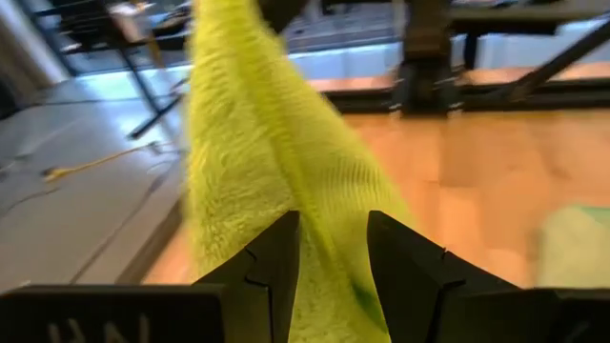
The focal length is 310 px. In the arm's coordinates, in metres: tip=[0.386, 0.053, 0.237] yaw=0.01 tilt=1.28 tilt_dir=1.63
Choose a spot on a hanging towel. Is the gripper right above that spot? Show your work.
Hanging towel: at (257, 151)
Spot straight below the gripper: (338, 239)
Error right in the image ≈ -0.022 m
Error up in the image ≈ 0.012 m
Image right, in the arm's axes = (cos(yaw), sin(yaw)) = (cos(0.01), sin(0.01)) = (1.000, 0.010)
Image up, in the arm's axes = (-sin(yaw), cos(yaw)) = (-0.010, 1.000)
Move = error right × image right + error up × image up = -0.022 × (1.000, 0.010) + 0.012 × (-0.010, 1.000) = (-0.022, 0.012) m
Goal = tip + move = (0.386, 0.053) + (-0.022, 0.012) = (0.364, 0.065) m
Distance to move = √((-0.022)² + 0.012²) = 0.025 m
Lined up (within 0.02 m)? 0.025 ≥ 0.02, so no
